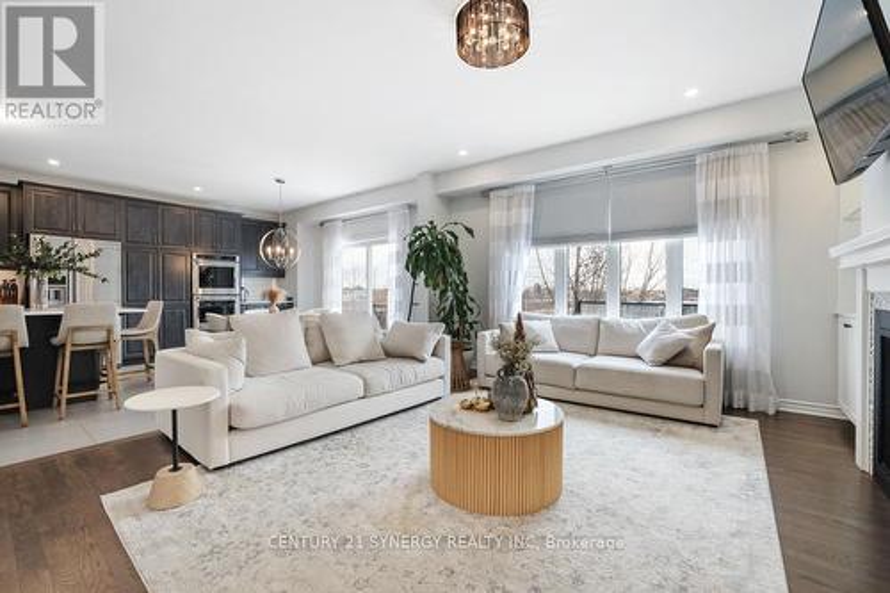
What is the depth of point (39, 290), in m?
4.49
